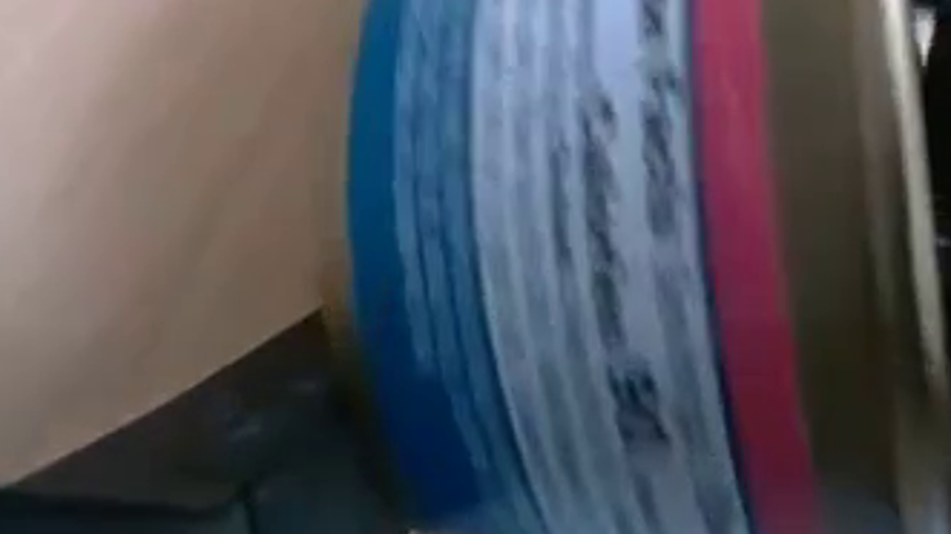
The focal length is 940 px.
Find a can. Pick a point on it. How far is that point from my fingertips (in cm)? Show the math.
Where the fingertips would meet: pixel (673, 307), depth ≈ 10.9 cm
Can: pixel (650, 337), depth ≈ 7.2 cm
Ahead = object depth - fingertip depth = 7.2 - 10.9 = -3.7 cm
Right of the fingertips ≈ -0.5 cm
Down from the fingertips ≈ -0.4 cm
Distance = √(ahead² + right² + down²) = √((-3.7)² + (-0.5)² + (-0.4)²) = 3.8 cm
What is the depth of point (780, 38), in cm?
7.0
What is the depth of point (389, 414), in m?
0.083
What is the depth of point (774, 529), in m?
0.075
